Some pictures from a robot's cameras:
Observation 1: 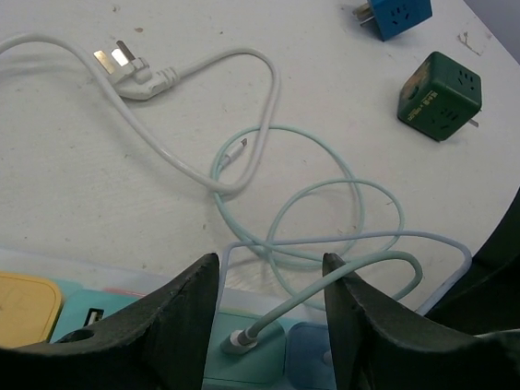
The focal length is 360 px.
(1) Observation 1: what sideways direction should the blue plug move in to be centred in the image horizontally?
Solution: left
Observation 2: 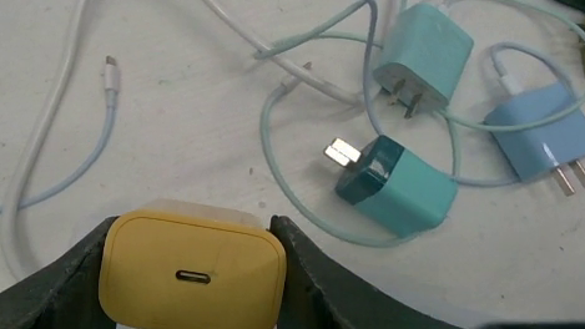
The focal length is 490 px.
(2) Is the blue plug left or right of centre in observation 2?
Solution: right
